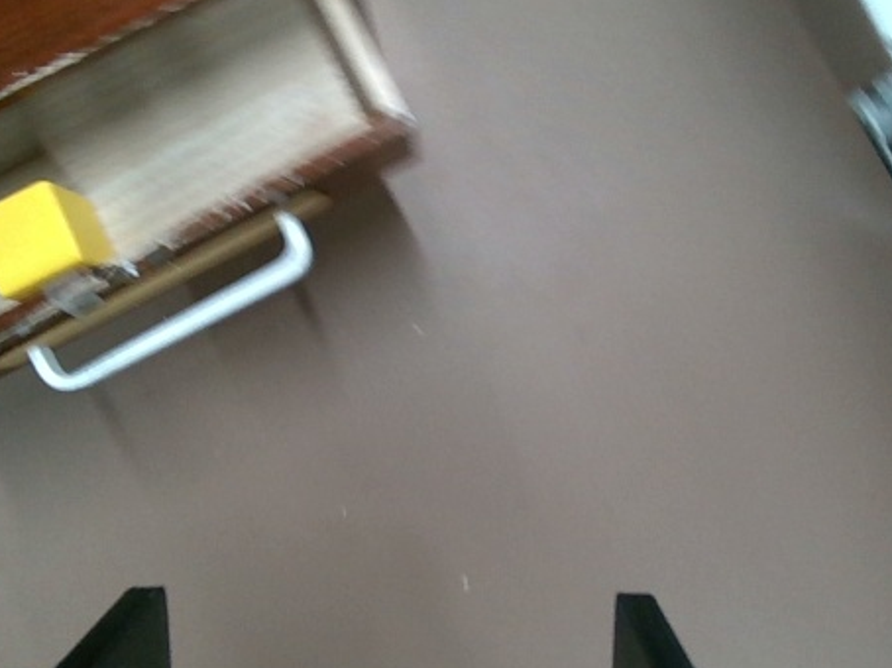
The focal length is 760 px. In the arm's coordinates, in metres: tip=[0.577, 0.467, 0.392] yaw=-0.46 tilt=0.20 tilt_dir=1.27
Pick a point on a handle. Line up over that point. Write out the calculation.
Handle: pixel (189, 319)
Spot straight below the gripper: (448, 461)
Offset right in the picture ≈ -0.138 m
Offset up in the picture ≈ 0.092 m
Picture right, in the arm's axes = (cos(yaw), sin(yaw)) = (cos(-0.46), sin(-0.46)) = (0.896, -0.444)
Picture up, in the arm's axes = (-sin(yaw), cos(yaw)) = (0.444, 0.896)
Move = offset right × picture right + offset up × picture up = -0.138 × (0.896, -0.444) + 0.092 × (0.444, 0.896) = (-0.083, 0.144) m
Target = tip + move = (0.577, 0.467) + (-0.083, 0.144) = (0.494, 0.611) m
Distance to move = √((-0.083)² + 0.144²) = 0.166 m
Lined up to begin with (within 0.02 m)? 0.166 ≥ 0.02, so no
